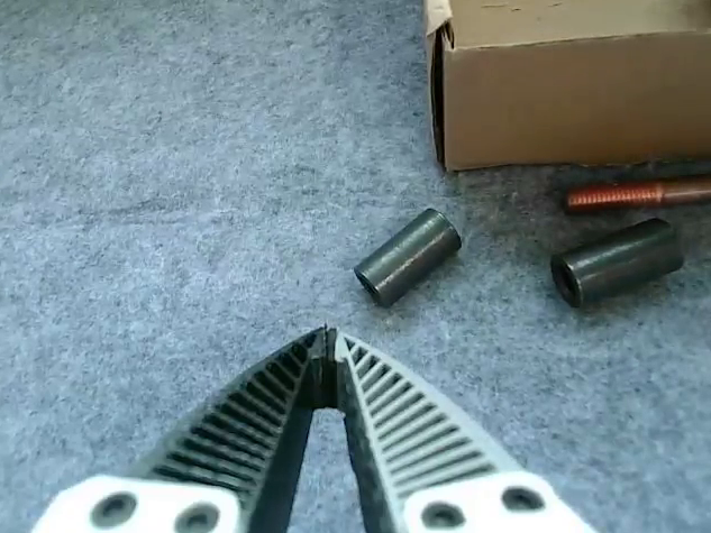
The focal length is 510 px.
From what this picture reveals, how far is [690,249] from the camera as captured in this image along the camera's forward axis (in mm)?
164

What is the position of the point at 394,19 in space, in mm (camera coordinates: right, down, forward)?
(18, -111, 229)

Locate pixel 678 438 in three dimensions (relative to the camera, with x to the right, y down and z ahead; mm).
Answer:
(91, 48, 143)

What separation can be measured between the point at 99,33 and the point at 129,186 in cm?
10.6

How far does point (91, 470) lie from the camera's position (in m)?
0.167

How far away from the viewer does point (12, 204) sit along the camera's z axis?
223 millimetres

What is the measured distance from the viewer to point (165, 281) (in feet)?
0.629

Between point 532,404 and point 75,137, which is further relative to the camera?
point 75,137

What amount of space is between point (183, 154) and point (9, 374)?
0.354ft

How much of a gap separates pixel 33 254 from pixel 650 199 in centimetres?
23.4

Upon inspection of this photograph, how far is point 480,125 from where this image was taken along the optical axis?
161 mm

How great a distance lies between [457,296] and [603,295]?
4.4cm

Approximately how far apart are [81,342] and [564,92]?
0.184 metres

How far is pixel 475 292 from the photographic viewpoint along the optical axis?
170 millimetres

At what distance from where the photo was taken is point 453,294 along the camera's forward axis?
0.562 ft

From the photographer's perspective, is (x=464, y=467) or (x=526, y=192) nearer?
(x=464, y=467)

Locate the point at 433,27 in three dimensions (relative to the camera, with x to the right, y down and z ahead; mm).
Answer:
(20, -63, 134)

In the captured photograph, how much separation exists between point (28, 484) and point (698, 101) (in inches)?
9.54

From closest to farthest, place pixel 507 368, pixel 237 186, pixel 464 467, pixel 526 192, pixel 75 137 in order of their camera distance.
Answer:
pixel 464 467 < pixel 507 368 < pixel 526 192 < pixel 237 186 < pixel 75 137

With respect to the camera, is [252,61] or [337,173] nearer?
[337,173]

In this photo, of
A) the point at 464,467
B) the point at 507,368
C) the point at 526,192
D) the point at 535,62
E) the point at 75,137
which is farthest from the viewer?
the point at 75,137

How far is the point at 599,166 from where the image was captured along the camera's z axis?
0.180 meters

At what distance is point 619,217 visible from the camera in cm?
17.2
